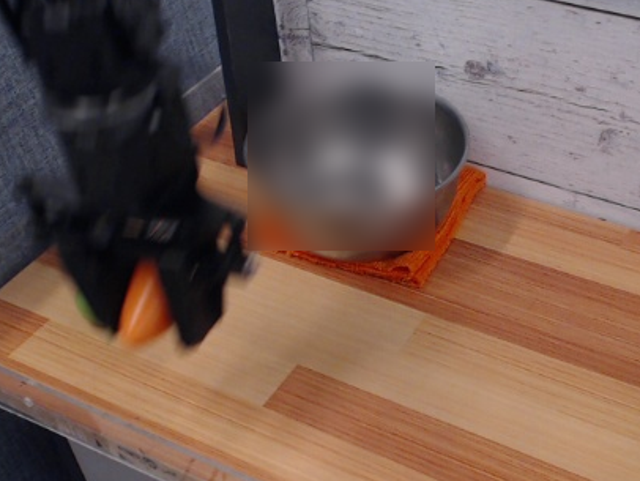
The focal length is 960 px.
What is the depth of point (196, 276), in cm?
38.0
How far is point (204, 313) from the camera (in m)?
0.41
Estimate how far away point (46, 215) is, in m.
0.40
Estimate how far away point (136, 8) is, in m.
0.33
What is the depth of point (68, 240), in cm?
38.8
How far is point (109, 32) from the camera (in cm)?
33.0
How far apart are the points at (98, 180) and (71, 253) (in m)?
0.04
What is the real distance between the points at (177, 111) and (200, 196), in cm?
3.5
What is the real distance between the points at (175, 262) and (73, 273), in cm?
5.5
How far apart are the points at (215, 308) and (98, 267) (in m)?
0.05
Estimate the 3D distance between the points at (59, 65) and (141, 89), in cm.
3.0
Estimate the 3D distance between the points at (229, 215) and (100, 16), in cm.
8.3
